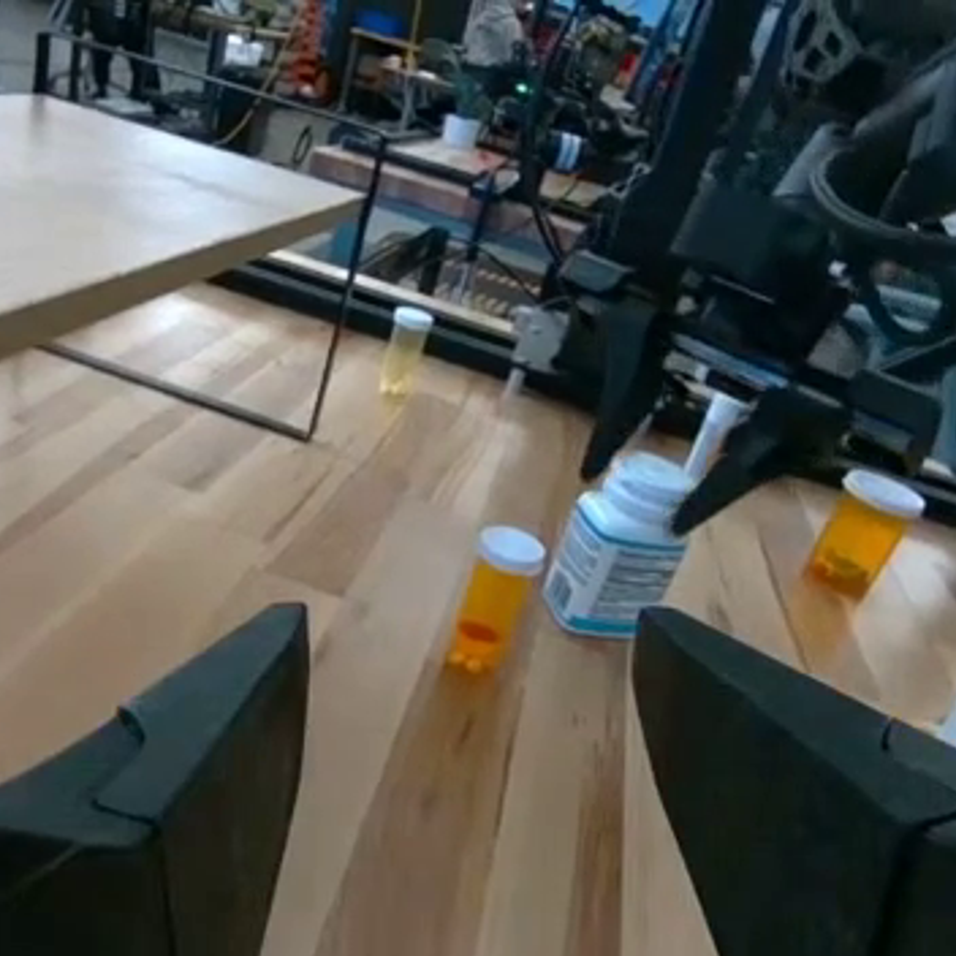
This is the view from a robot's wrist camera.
**Current distance from fingertips to the blue label?
a: 151 mm
b: 295 mm**
b

